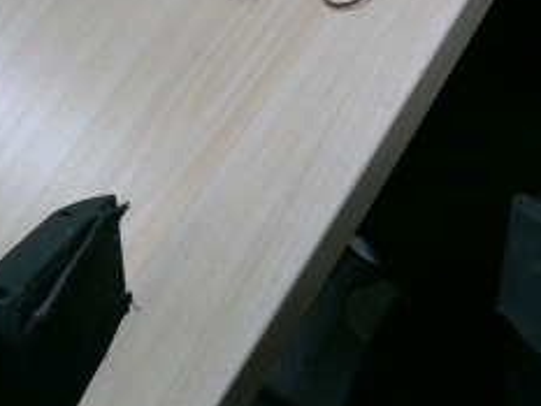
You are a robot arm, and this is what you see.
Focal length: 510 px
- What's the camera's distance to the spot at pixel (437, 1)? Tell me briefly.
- It's roughly 6.0 in from the lens.
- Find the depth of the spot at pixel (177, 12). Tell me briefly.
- 7.9 in, roughly.
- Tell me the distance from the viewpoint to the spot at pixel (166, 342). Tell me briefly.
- Approximately 5.6 in.
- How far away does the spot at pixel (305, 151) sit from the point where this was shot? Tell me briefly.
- It's about 5.9 in away.
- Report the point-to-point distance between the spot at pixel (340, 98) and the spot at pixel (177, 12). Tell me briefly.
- ~3.5 in
